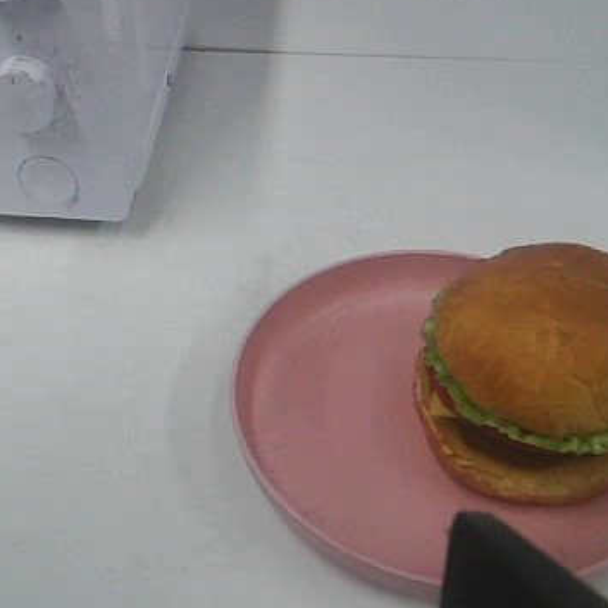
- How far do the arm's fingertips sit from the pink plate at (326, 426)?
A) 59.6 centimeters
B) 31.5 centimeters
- B
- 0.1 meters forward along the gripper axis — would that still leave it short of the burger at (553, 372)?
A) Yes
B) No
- A
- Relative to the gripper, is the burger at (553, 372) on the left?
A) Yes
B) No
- B
